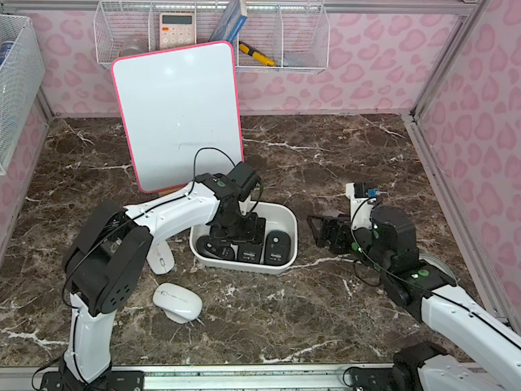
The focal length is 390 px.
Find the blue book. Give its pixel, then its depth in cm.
(232, 21), 89.2 cm
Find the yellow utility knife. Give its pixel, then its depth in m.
(258, 56), 1.001 m
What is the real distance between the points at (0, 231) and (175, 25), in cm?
70.4
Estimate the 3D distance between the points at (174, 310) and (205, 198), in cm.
33.5
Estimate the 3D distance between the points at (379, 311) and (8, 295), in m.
0.832
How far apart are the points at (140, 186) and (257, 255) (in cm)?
33.4
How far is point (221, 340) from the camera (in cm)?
81.1
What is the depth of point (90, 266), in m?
0.518
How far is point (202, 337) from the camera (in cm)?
81.7
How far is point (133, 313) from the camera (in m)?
0.849
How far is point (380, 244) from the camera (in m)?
0.657
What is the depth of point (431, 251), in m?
0.933
